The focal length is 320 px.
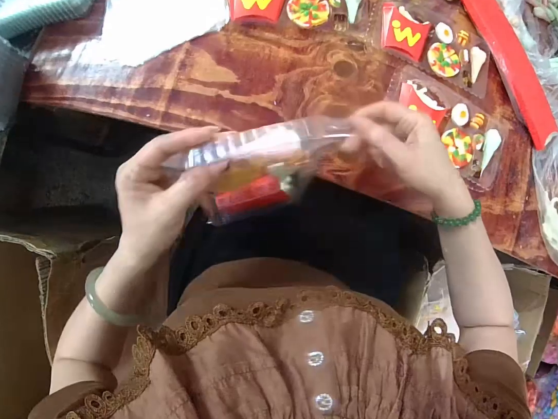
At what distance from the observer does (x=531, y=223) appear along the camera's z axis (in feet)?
1.40

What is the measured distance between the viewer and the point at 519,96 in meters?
0.39

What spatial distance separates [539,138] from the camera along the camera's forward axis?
0.39 m

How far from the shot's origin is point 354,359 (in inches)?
7.61

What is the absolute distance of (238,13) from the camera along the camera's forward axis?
355 mm

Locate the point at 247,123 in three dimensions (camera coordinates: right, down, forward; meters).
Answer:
(-0.041, -0.107, 0.385)

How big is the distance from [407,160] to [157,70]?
0.33 meters

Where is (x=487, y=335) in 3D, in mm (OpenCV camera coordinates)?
(242, 143, 287)

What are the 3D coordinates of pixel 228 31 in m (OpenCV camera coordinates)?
(-0.074, -0.240, 0.372)

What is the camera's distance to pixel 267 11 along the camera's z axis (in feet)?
1.17

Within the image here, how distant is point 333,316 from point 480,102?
1.409 feet

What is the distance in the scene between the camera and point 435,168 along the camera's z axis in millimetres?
267

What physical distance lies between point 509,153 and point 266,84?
398mm

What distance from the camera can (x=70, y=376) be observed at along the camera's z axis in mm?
231

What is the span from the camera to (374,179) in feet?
1.29
